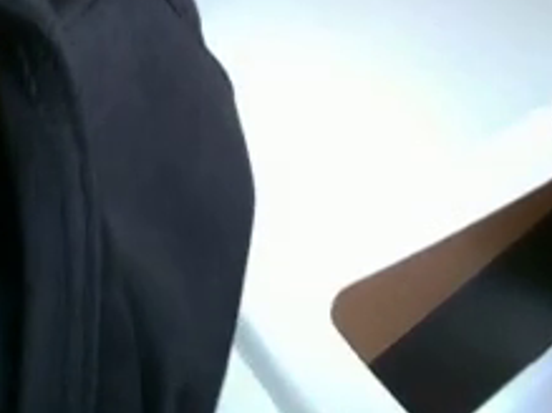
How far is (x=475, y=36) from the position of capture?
0.299m

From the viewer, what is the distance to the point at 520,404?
2.082ft

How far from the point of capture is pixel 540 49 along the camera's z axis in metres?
0.283

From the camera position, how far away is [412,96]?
27.8cm
